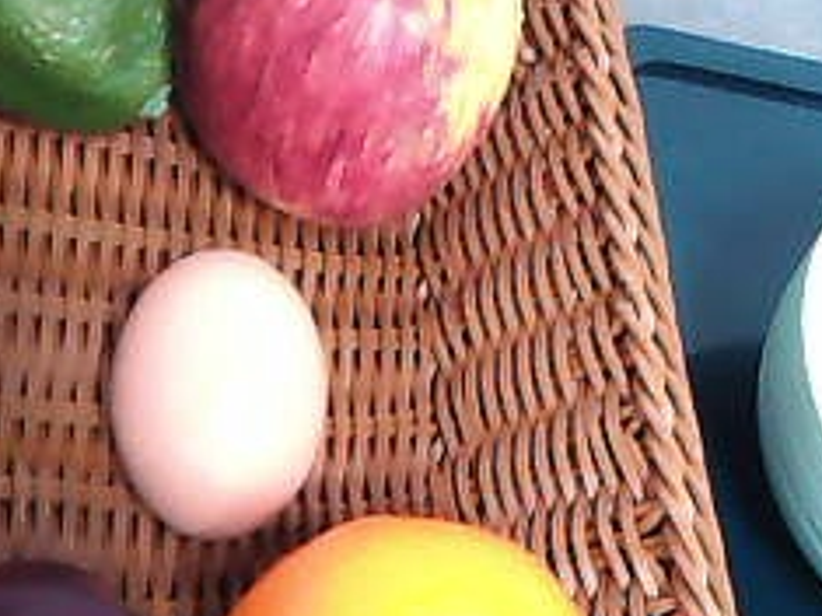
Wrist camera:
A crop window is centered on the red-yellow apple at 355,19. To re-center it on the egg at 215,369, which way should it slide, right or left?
Left
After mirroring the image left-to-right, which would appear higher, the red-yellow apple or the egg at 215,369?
The red-yellow apple
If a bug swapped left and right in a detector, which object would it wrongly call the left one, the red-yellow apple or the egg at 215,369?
The red-yellow apple
